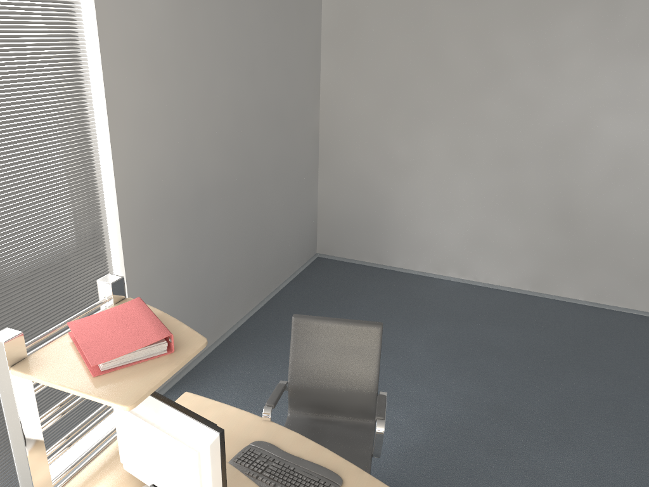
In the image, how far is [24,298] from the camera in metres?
2.90

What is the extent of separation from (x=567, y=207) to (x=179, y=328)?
14.4ft

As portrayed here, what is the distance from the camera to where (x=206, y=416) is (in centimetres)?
271

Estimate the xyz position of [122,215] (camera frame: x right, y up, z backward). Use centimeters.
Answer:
(-122, 17, -339)

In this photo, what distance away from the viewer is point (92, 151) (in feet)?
10.4

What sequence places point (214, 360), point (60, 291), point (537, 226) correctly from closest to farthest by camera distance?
point (60, 291) → point (214, 360) → point (537, 226)

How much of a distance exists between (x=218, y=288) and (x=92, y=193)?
1.58m

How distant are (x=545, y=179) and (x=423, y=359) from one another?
2156 mm

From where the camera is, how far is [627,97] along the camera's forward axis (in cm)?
485

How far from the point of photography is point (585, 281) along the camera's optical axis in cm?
549

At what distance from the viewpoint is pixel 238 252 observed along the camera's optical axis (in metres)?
4.80

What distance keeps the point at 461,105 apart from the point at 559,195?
4.13 ft

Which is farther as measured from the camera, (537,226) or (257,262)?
(537,226)

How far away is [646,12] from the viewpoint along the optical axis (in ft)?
15.1

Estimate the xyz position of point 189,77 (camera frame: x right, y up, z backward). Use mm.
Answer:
(-910, 1114, -3778)

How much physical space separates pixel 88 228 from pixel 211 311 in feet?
4.95

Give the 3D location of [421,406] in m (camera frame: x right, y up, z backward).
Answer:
(0.69, -1.15, -3.99)

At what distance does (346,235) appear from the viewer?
632cm

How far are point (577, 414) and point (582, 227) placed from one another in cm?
205

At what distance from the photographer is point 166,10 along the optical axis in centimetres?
346

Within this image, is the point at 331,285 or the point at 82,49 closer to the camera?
the point at 82,49

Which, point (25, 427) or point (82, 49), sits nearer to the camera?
point (25, 427)

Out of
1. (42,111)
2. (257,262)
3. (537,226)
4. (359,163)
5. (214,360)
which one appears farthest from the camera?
(359,163)
